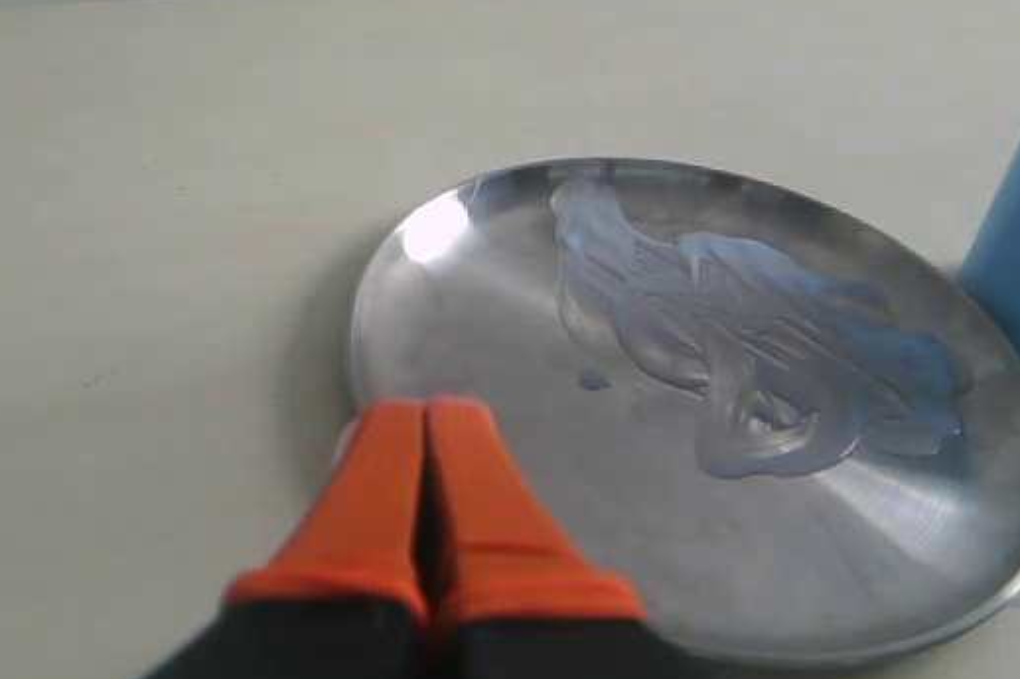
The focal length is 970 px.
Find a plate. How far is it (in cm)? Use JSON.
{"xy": [476, 312], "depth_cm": 39.5}
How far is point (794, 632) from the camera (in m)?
0.28
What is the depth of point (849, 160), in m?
0.51
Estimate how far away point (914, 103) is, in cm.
56.6
